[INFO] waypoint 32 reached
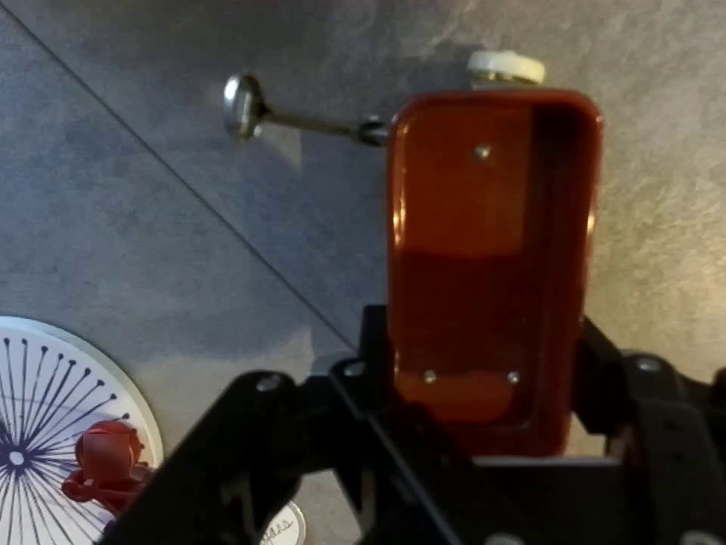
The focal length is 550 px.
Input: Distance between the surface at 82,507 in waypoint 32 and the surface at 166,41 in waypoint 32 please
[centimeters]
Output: 17.2
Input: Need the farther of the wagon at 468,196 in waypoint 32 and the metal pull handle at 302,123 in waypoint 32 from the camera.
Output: metal pull handle
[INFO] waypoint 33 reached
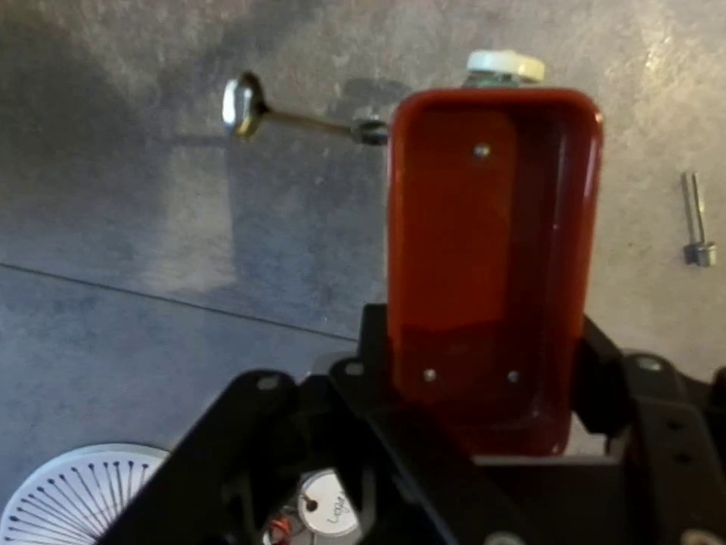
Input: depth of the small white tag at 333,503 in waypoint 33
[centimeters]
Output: 24.8
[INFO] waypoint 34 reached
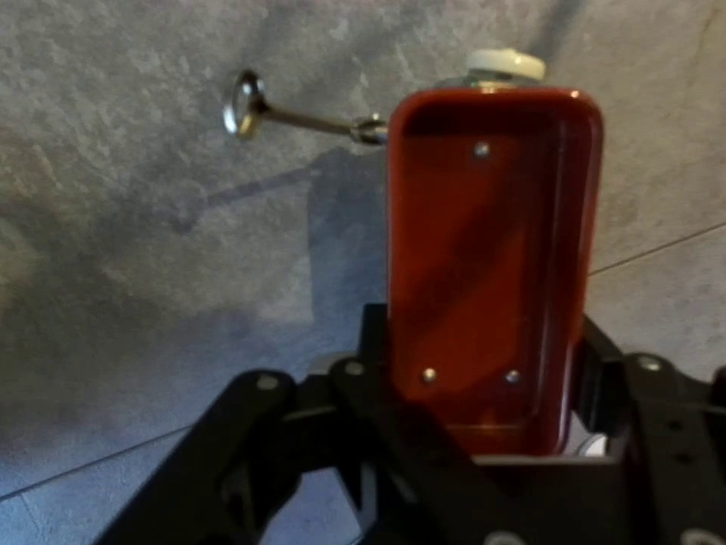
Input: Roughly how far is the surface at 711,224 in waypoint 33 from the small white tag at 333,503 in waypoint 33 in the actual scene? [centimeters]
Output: 19.9
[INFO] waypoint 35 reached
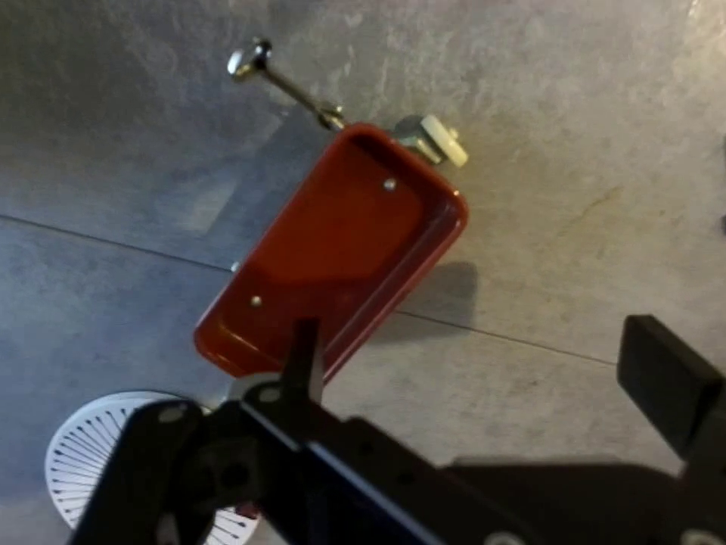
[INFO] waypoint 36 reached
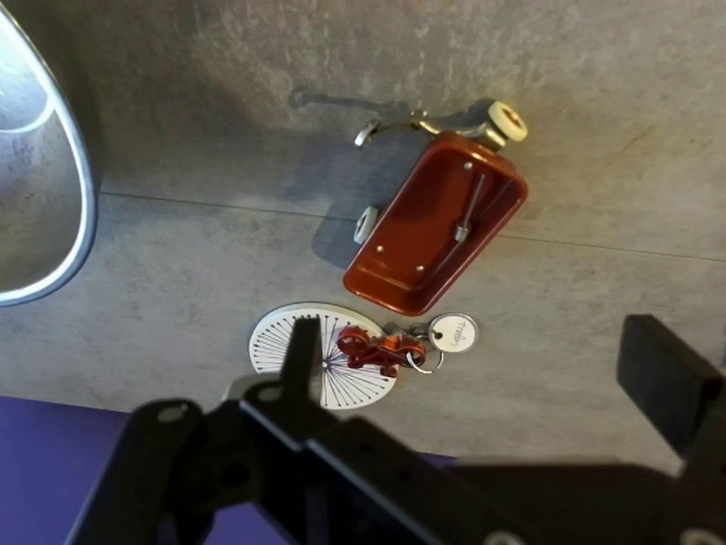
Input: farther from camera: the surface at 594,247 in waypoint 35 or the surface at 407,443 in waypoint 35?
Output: surface at 407,443 in waypoint 35
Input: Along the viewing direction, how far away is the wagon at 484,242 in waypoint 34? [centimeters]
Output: 15.4
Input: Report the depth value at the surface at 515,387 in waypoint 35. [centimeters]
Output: 24.4
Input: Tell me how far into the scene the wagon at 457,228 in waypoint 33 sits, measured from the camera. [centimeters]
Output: 15.2
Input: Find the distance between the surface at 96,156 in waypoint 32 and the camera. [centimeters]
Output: 18.3
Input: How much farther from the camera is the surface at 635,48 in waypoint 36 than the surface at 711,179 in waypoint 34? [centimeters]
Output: 5.2
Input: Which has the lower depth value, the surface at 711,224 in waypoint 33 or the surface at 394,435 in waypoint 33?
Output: surface at 394,435 in waypoint 33
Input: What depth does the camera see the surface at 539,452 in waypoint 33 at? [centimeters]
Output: 16.0
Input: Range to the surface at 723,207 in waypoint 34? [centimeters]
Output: 18.7
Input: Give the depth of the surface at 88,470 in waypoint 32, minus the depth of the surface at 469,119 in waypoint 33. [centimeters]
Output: 5.7
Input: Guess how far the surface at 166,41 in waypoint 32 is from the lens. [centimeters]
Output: 17.2
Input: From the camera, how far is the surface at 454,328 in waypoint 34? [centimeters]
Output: 16.1
